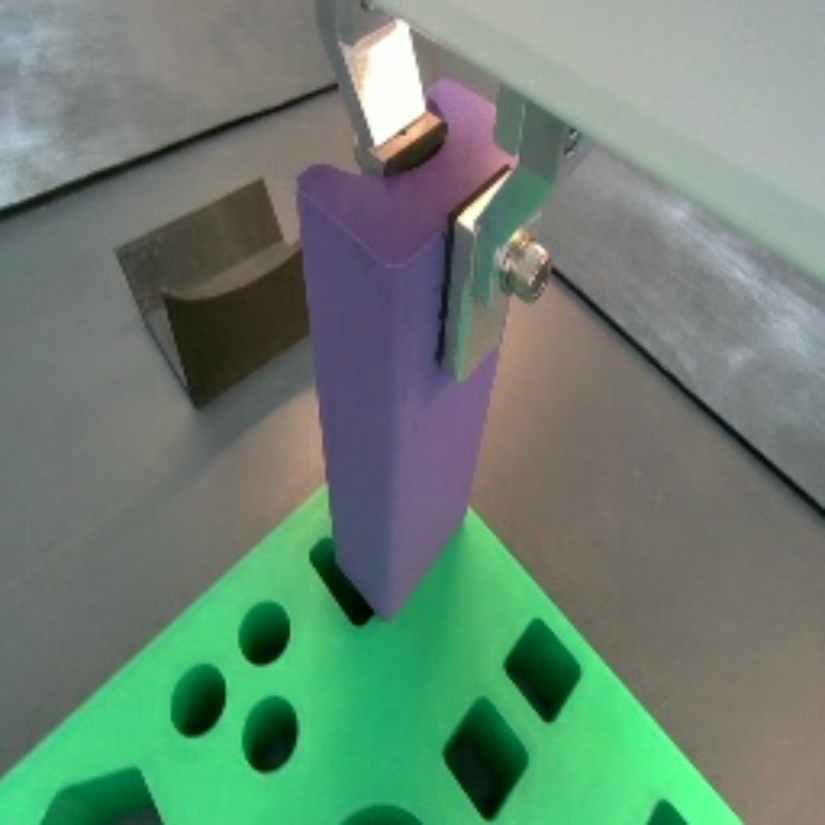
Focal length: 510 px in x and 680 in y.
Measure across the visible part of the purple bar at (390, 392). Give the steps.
Actual span ≈ 14.3 cm
Edge pixels: (377, 610), (404, 176)
Apparent span = √((404 - 377)² + (610 - 176)²) = 435 px
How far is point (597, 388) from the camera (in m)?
0.371
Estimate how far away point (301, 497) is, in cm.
30.8
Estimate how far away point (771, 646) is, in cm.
28.4
